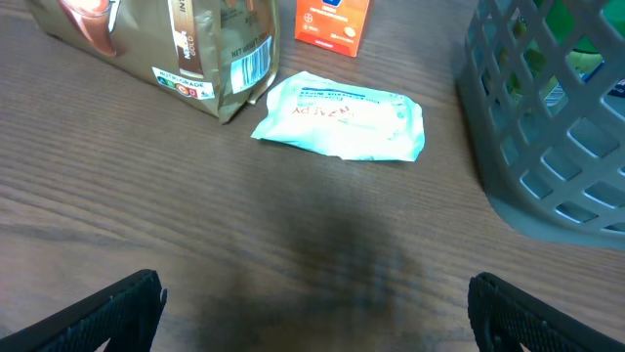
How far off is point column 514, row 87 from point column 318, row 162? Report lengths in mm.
144 mm
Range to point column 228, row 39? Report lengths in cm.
20.4 cm
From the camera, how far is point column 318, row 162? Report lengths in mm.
246 mm
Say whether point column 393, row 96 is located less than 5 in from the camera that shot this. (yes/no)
no
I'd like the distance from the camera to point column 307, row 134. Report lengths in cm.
23.6 cm
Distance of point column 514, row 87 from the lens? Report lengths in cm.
21.1 cm
